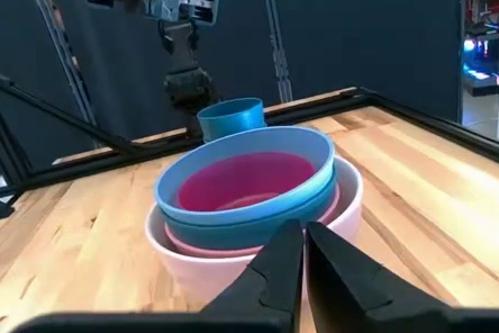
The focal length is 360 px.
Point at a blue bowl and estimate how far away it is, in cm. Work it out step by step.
Pixel: (233, 116)
Edge pixels: (200, 126), (262, 109)
Size in pixels = √((262 − 200)² + (126 − 109)²) = 64 px
Real size ≈ 7.3 cm
Depth = focal length × real size / size in pixels = 360 × 7.3 / 64 = 41.1 cm
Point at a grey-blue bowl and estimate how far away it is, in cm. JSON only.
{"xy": [248, 234], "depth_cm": 24.0}
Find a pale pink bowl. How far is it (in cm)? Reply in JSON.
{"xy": [203, 276], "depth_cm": 24.2}
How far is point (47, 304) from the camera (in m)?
0.377
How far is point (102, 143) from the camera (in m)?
0.746
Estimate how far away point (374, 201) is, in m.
0.436
